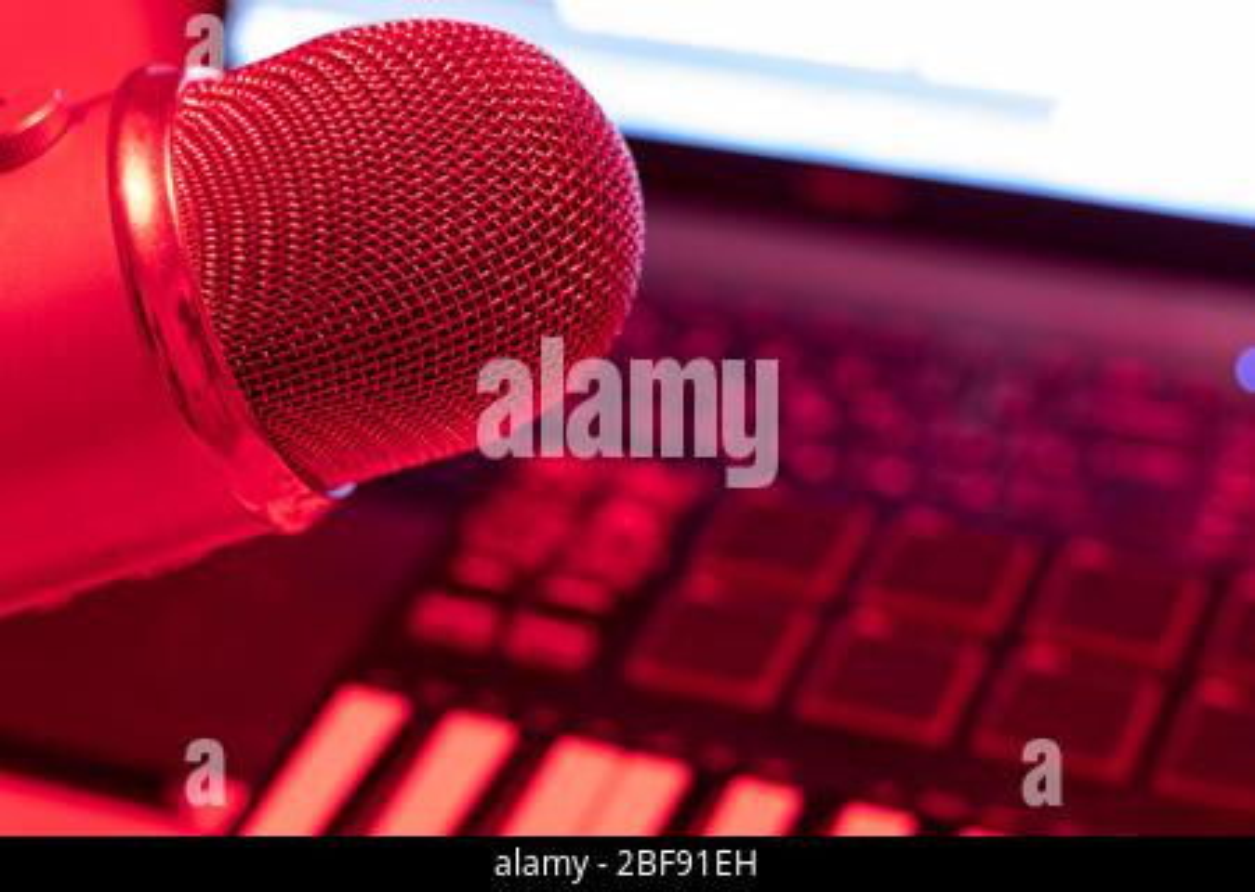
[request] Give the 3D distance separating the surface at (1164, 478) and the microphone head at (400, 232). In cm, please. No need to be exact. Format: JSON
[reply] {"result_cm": 31}
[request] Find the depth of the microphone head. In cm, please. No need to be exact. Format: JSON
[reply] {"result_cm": 53}
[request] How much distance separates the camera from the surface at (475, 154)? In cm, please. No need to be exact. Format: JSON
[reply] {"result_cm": 54}
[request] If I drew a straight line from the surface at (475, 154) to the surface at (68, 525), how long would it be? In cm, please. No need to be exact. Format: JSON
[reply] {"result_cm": 9}
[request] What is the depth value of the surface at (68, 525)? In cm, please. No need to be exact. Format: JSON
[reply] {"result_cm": 54}
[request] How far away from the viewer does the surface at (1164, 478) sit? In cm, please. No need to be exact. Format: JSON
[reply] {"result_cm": 79}
